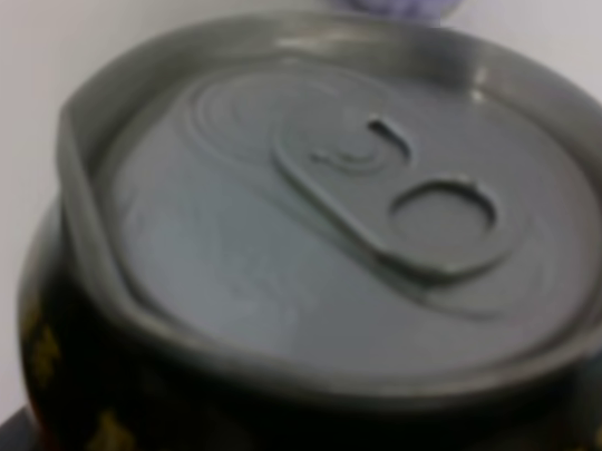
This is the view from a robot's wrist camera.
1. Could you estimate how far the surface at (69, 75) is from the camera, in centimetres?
29.3
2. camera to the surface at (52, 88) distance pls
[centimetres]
29.3
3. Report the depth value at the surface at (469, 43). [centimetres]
30.2
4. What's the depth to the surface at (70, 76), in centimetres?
29.3
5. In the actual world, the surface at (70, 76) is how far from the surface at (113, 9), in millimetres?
34
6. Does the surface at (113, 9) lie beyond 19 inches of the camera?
no
